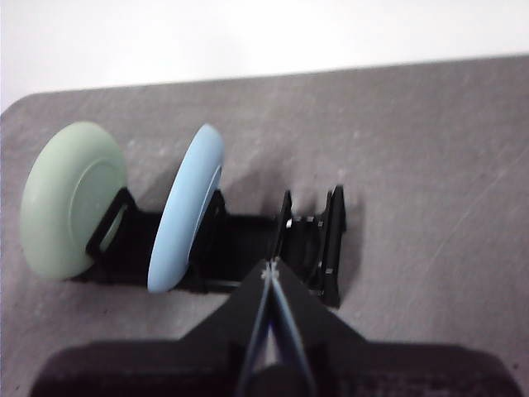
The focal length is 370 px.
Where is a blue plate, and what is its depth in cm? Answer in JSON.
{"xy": [197, 178], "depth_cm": 35.7}
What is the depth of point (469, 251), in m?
0.44
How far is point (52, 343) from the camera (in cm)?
46.5
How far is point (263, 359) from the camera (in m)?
0.11
